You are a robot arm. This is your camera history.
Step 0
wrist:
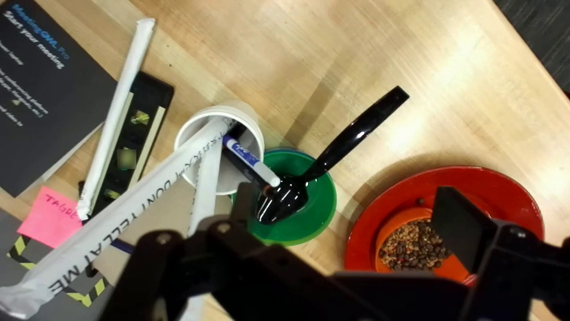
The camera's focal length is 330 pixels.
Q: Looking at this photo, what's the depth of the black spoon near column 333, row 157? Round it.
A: 33 cm.
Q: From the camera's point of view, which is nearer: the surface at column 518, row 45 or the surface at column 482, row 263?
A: The surface at column 482, row 263.
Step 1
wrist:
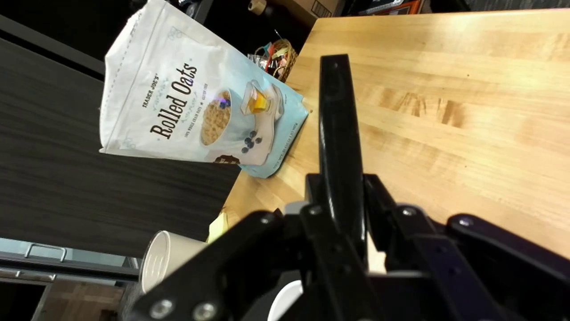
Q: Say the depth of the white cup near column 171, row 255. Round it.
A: 50 cm.
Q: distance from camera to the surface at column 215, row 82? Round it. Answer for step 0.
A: 37 cm.
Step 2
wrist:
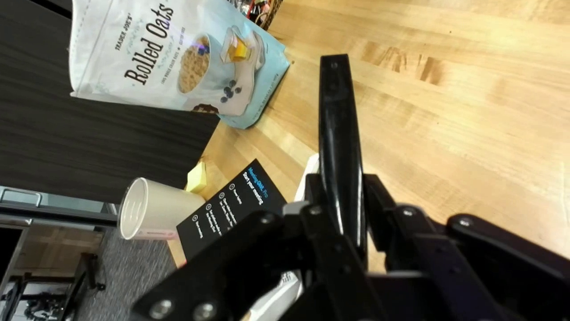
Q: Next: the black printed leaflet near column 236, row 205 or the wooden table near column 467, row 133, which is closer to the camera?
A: The wooden table.
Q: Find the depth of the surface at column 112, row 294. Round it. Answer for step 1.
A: 406 cm.
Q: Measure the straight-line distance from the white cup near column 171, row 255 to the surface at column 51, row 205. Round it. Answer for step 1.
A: 38 cm.
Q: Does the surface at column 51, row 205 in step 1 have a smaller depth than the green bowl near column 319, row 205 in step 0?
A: No.
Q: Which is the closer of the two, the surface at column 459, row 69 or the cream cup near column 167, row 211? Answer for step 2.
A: The surface at column 459, row 69.
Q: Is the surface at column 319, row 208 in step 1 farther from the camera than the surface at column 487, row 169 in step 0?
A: No.
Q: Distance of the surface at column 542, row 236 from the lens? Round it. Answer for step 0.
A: 41 cm.
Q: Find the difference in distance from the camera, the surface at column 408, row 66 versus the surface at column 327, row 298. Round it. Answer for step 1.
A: 33 cm.
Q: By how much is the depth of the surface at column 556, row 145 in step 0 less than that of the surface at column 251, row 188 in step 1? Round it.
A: 19 cm.
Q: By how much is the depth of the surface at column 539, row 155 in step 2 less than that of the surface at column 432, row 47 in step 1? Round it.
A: 13 cm.
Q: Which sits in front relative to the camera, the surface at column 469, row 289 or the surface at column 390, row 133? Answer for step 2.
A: The surface at column 469, row 289.
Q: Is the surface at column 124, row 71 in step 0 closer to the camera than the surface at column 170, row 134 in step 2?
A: Yes.
